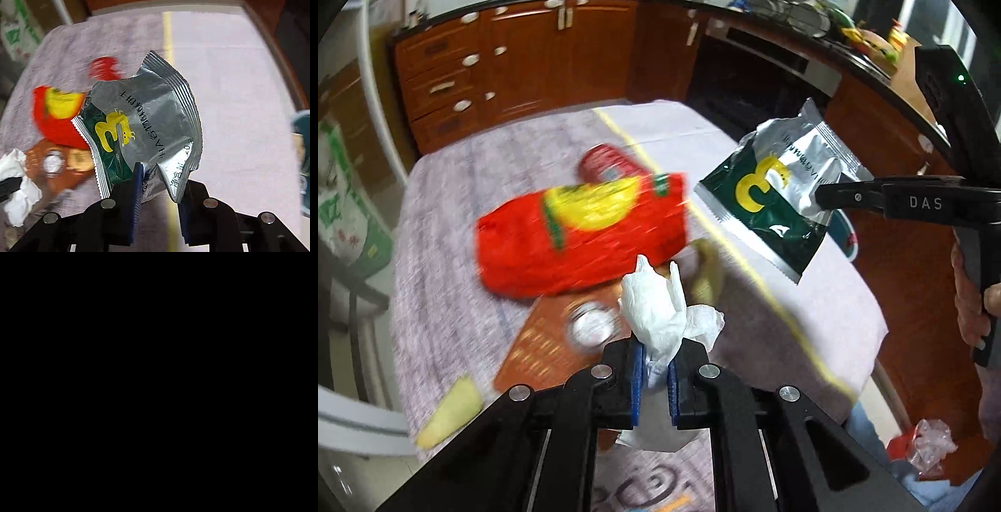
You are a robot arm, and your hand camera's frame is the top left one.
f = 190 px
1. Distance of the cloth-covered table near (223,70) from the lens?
Approximately 32.4 cm.
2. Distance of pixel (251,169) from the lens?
Approximately 24.2 cm.
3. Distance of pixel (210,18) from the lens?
Approximately 40.0 cm.
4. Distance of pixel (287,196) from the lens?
Approximately 21.4 cm.
